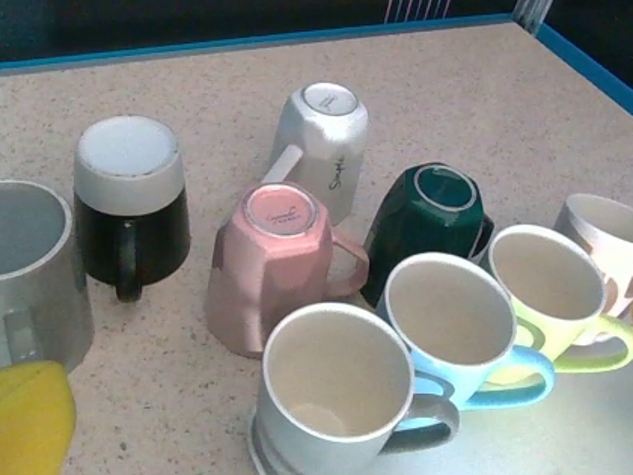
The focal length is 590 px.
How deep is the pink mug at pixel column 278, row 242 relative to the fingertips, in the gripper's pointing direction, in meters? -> Approx. 0.232 m.
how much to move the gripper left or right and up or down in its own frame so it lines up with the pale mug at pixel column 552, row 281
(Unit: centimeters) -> Right by 13.6 cm; down by 18.0 cm.
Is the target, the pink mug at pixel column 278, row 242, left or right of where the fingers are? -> Left.
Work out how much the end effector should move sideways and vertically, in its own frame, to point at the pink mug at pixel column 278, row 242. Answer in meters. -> Left by 0.051 m; down by 0.121 m.
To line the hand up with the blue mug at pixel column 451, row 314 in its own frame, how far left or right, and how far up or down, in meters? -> Right by 0.059 m; down by 0.177 m.
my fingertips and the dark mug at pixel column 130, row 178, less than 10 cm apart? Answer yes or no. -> No.
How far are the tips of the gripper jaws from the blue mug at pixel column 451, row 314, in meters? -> Approx. 0.300 m.
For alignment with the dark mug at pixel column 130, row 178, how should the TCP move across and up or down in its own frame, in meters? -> Left by 0.151 m; down by 0.098 m.
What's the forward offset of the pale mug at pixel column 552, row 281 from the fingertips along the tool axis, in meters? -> Approx. 0.275 m.
